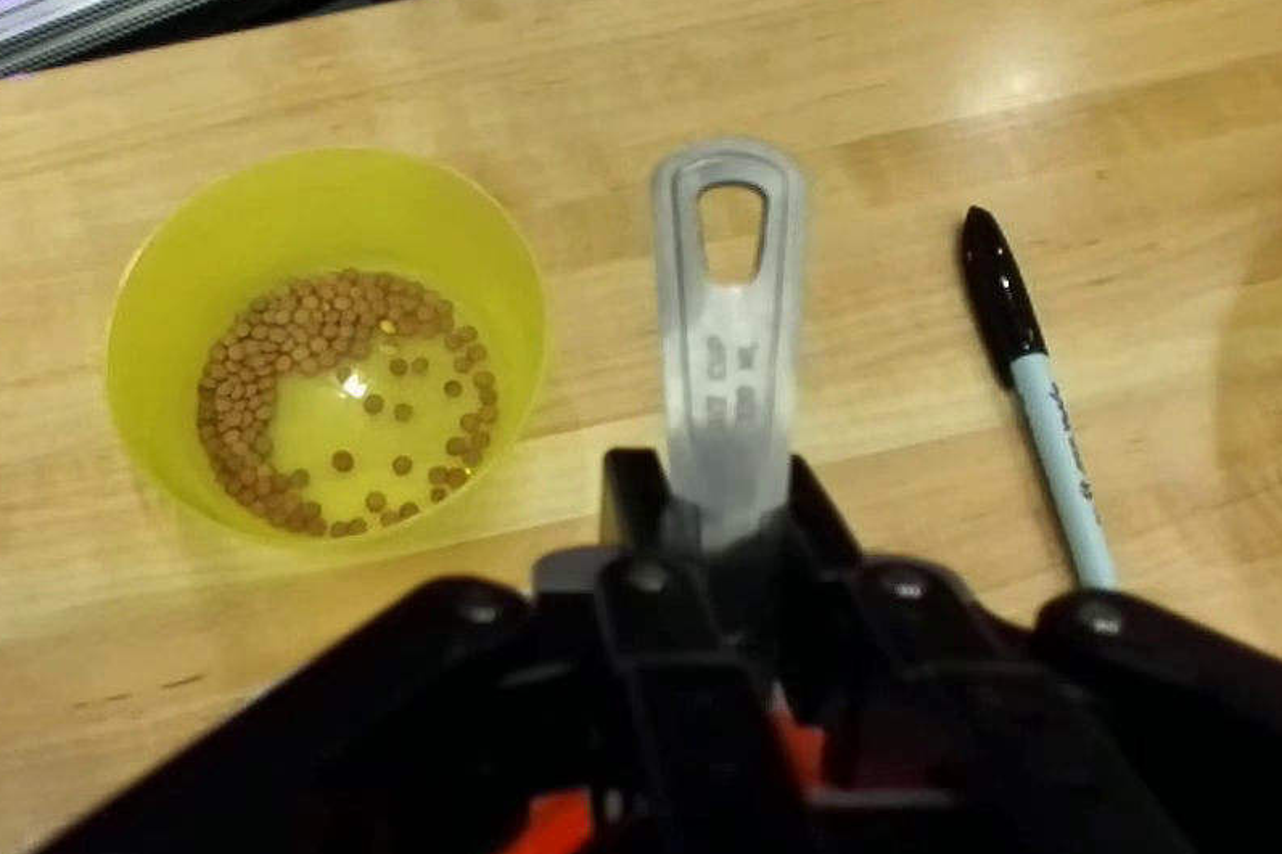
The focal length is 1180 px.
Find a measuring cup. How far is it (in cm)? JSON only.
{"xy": [732, 399], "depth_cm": 14.8}
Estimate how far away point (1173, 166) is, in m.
0.367
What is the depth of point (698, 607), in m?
0.123
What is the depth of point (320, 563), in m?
0.328
